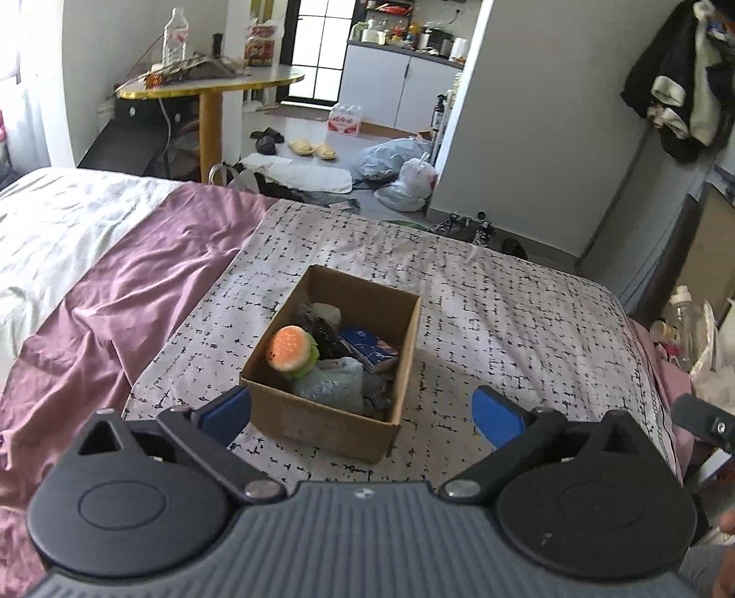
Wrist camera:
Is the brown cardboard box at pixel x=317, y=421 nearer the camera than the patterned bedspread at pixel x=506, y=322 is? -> Yes.
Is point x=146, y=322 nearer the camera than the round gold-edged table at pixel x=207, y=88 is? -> Yes.
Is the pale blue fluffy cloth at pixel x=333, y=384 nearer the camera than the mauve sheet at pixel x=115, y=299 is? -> Yes.
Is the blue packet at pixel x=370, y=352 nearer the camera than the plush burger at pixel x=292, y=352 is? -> No.
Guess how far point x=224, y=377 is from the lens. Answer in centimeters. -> 38
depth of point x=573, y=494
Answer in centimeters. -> 5
